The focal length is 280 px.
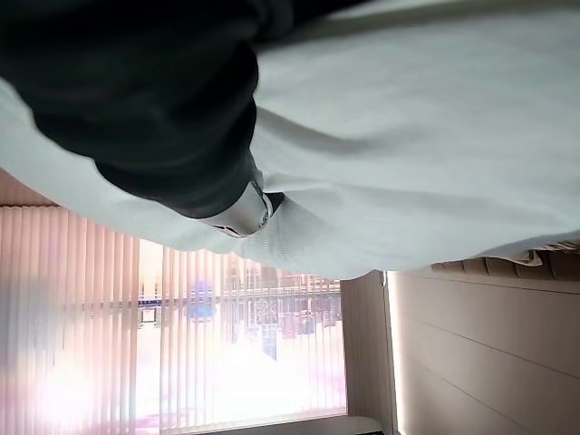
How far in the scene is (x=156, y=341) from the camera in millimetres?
1796

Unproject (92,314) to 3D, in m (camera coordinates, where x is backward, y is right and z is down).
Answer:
(-1.723, -1.102, 0.489)

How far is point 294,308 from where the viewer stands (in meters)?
1.988

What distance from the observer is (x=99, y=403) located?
1733mm

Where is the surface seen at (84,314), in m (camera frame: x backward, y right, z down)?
(-1.713, -1.144, 0.486)

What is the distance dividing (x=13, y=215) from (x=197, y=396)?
1554mm

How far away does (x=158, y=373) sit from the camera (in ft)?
5.905

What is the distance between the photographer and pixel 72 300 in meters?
1.702

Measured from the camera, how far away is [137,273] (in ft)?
5.830

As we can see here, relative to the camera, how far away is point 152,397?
5.885 ft

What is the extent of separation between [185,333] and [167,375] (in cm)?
27.3

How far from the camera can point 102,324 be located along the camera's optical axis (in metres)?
1.734

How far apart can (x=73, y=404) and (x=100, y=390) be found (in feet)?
0.534

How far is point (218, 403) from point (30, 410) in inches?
42.66
